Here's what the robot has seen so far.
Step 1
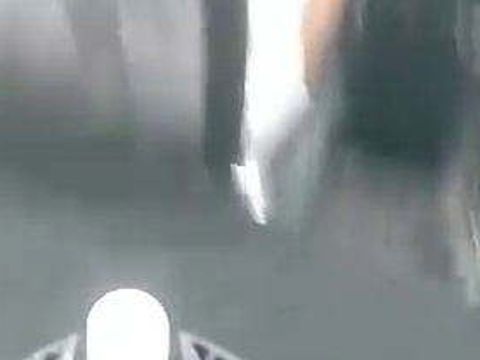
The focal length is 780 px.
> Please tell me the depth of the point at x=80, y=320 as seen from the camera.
Approximately 0.421 meters.
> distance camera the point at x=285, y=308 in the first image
Approximately 0.447 meters.
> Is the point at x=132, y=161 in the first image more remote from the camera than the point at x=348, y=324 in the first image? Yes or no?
Yes.
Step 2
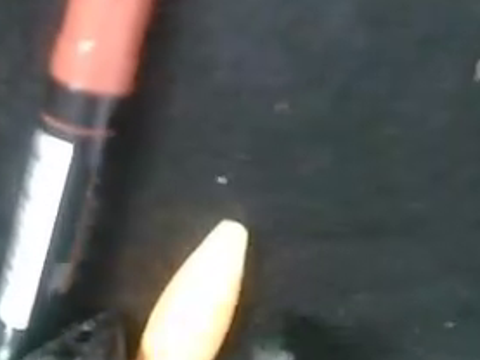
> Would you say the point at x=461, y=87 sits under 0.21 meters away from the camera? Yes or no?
Yes.
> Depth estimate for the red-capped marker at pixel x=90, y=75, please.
Approximately 0.104 meters.
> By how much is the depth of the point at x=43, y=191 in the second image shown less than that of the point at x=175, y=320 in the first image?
0.320 meters.
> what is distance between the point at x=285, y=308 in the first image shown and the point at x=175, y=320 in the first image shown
Approximately 0.064 meters.
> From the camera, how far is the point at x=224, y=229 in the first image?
Approximately 0.490 meters.
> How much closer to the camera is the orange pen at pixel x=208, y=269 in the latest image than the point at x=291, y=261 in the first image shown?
0.363 meters.
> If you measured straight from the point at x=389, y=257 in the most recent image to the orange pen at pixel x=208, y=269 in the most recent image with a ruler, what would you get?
Approximately 0.026 meters.
